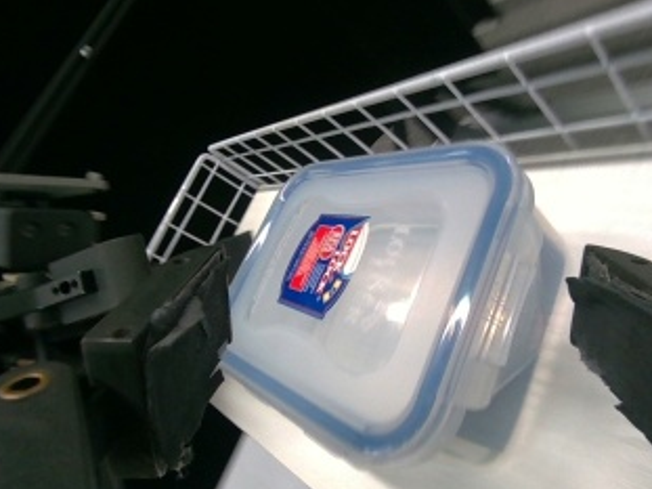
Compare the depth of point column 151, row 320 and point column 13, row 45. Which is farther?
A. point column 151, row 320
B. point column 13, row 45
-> B. point column 13, row 45
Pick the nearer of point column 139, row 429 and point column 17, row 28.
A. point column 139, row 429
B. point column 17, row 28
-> A. point column 139, row 429
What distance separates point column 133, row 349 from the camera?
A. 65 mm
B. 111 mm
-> A. 65 mm
